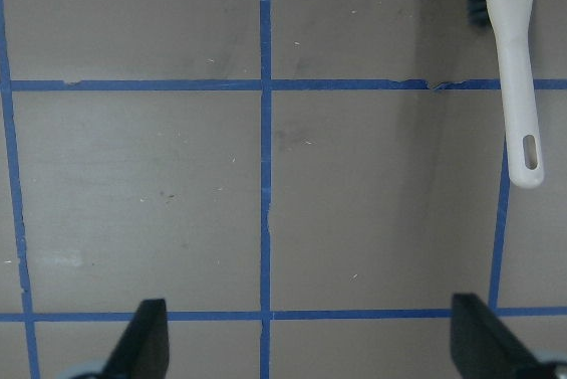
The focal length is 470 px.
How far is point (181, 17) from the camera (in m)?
0.42
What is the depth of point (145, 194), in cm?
45.7
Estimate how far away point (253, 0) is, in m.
0.42
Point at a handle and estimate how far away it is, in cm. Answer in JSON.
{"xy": [522, 135], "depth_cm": 37.0}
